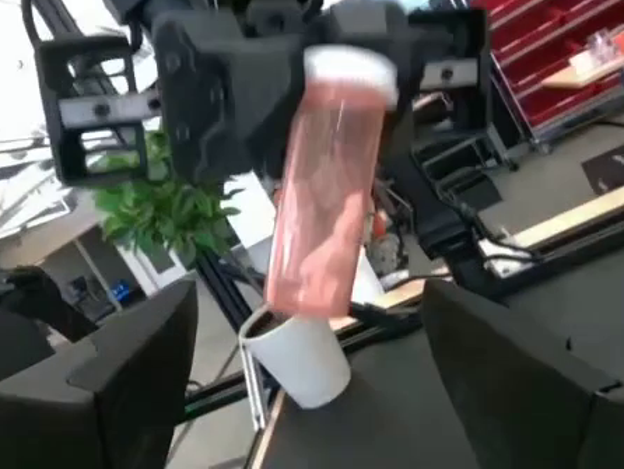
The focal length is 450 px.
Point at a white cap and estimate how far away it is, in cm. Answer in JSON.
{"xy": [336, 63], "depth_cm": 11.1}
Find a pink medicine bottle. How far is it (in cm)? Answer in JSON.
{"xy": [349, 100], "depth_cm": 10.9}
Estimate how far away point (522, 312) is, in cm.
57.3
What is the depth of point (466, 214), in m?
0.652
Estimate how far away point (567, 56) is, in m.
3.679
